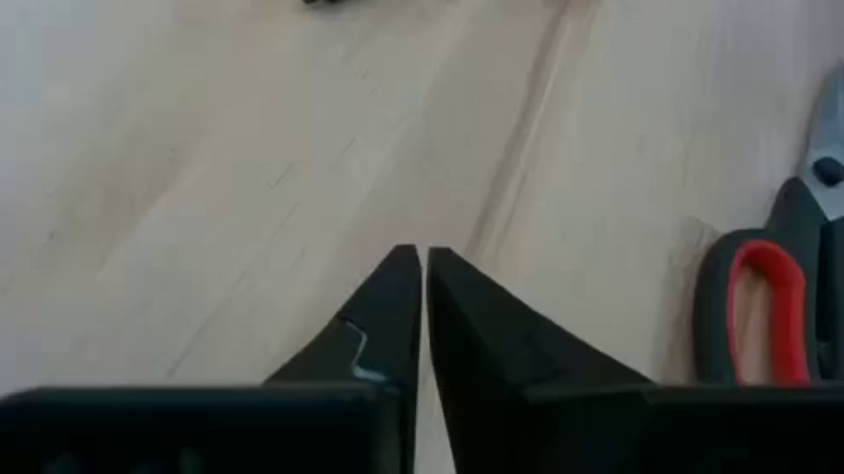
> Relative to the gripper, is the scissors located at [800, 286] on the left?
no
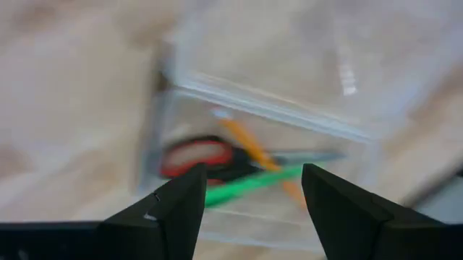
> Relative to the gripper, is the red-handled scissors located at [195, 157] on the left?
yes
